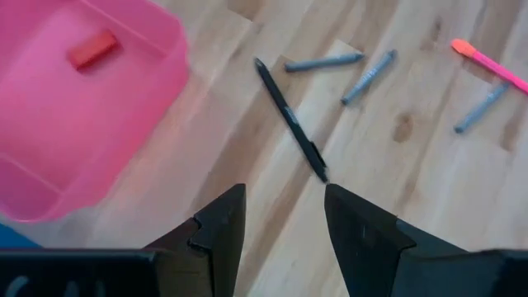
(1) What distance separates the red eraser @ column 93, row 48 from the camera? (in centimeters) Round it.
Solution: 27 cm
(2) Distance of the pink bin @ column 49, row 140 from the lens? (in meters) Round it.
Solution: 0.25 m
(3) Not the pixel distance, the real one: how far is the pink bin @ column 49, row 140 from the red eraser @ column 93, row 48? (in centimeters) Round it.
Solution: 10 cm
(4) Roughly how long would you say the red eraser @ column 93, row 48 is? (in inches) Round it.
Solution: 2 in
